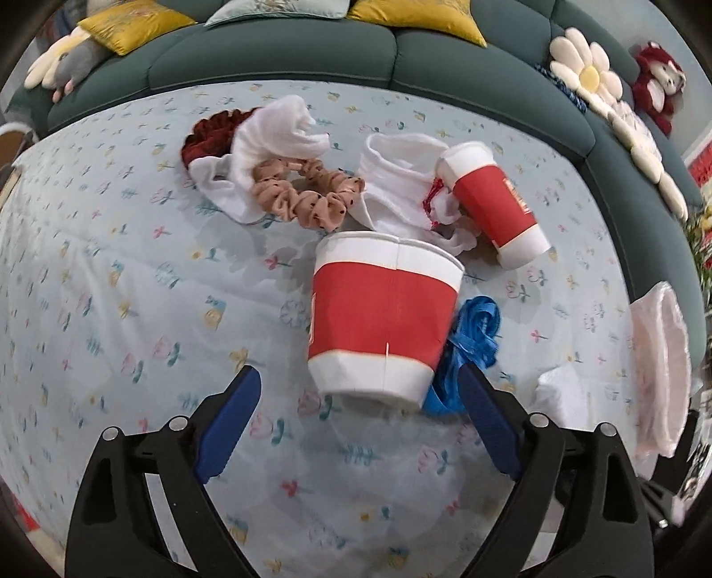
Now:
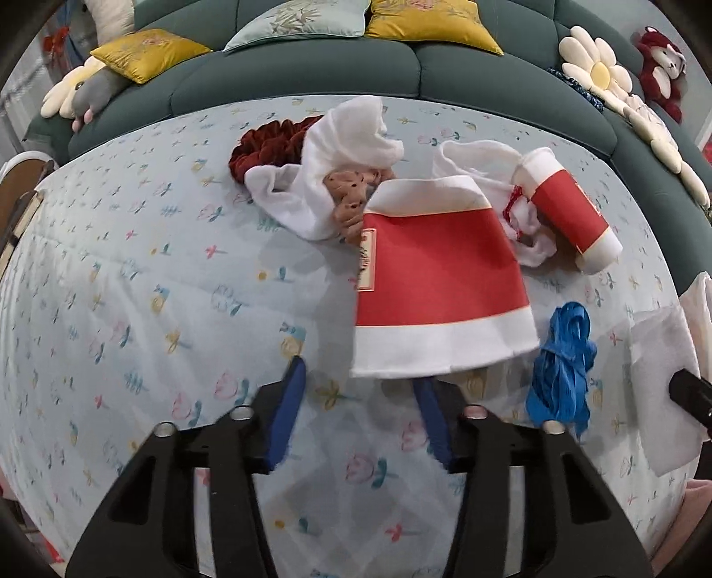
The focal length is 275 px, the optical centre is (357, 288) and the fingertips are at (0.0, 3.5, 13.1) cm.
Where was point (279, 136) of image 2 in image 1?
[225, 126]
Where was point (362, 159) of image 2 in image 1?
[285, 153]
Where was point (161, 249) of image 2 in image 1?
[120, 229]
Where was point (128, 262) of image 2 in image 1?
[92, 240]
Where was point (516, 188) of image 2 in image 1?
[437, 180]
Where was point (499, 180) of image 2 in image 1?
[421, 172]
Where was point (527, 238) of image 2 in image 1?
[446, 229]
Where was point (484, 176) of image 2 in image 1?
[408, 168]
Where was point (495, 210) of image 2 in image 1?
[414, 200]
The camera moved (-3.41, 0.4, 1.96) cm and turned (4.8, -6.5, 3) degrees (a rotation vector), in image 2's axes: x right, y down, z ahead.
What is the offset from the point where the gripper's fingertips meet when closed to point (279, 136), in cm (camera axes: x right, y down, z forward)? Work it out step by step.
Same point in image 1: (225, 126)
Lens distortion: too large to triangulate
Depth: about 17.4 cm
Right of the camera: about -5.7 cm
Down from the camera: about -11.2 cm
Offset = (right, down, depth) - fingertips = (-5.7, -11.2, 17.4) - (0.0, 3.5, 13.1) = (-5.7, -14.7, 4.3) cm
Is that point where the fingertips would close? no
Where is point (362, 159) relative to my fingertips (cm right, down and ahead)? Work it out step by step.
Same point in image 1: (285, 153)
Lens distortion: too large to triangulate
Depth: about 13.8 cm
Right of the camera: about 0.3 cm
Down from the camera: about -7.1 cm
Offset = (right, down, depth) - fingertips = (0.3, -7.1, 13.8) - (0.0, 3.5, 13.1) = (0.3, -10.6, 0.7) cm
Is that point where the fingertips would close? no
